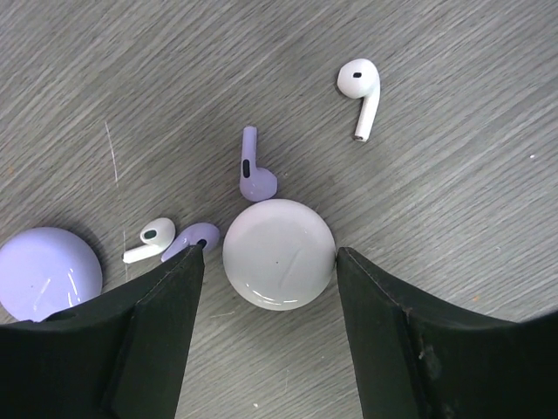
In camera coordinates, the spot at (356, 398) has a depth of 6.8 inches.
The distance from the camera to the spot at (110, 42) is 6.0 inches.
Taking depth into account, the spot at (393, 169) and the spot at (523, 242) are 2.7 inches apart.
